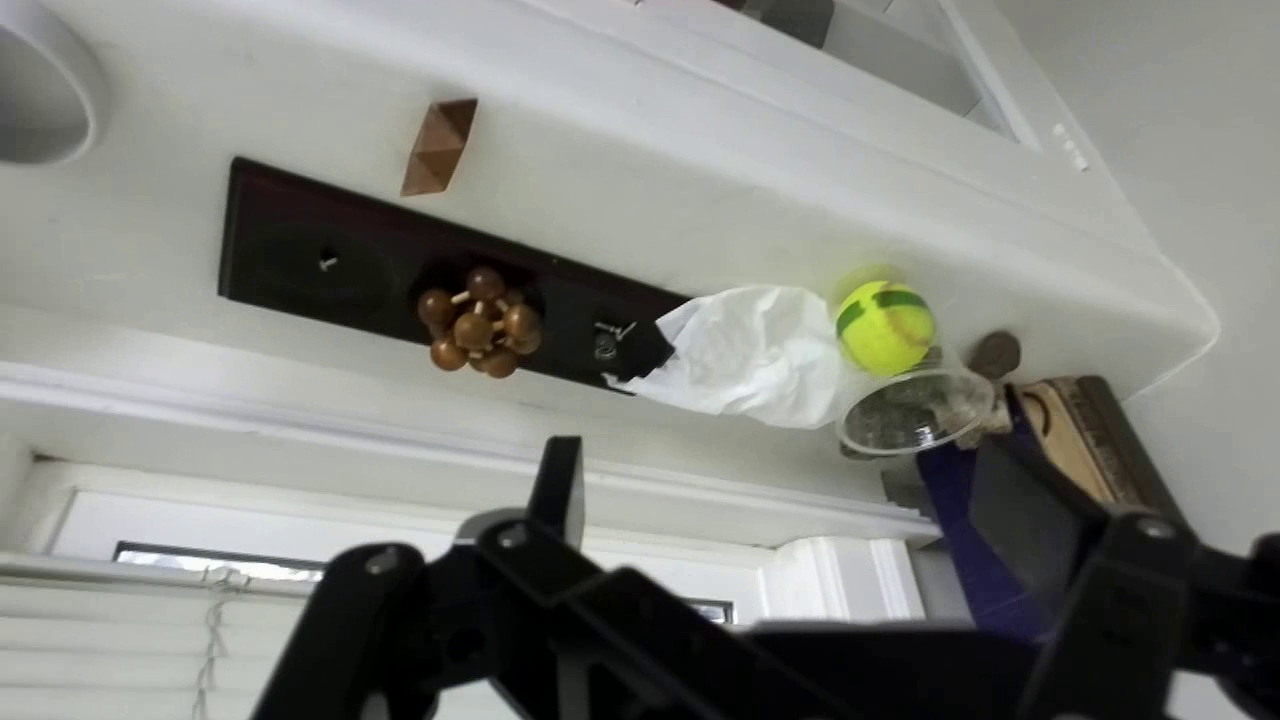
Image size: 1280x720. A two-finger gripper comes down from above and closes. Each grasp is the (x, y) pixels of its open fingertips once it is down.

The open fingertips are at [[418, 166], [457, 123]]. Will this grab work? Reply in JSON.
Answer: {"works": false, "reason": "too_narrow"}

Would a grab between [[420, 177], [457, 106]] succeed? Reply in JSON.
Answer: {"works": false, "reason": "too_narrow"}

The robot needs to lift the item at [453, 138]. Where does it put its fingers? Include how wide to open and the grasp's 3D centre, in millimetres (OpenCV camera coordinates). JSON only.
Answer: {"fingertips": [[395, 129], [476, 159]], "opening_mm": 44, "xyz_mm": [-111, -118, 394]}

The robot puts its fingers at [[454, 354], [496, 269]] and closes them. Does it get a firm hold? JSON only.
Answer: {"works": true}

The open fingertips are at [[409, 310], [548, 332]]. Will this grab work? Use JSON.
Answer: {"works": true}

